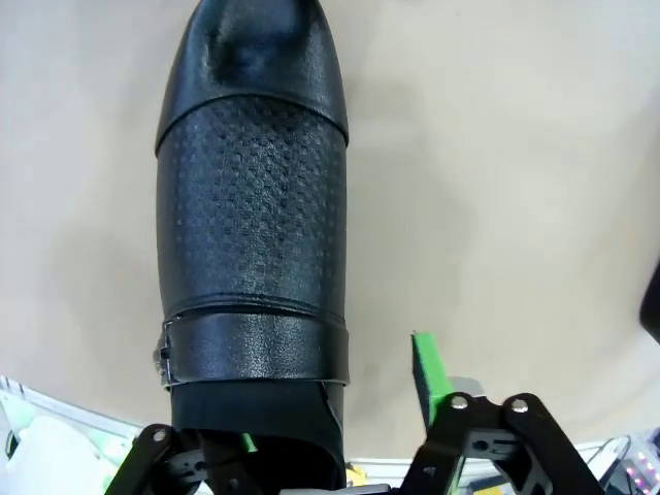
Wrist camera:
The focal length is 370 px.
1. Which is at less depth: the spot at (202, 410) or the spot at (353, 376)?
spot at (202, 410)
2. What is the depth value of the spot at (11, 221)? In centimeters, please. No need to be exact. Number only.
17
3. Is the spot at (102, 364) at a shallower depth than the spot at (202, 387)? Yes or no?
no
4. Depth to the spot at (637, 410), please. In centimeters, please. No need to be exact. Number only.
28
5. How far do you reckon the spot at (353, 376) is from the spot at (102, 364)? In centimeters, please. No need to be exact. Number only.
17
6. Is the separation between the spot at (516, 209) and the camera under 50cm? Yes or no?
yes
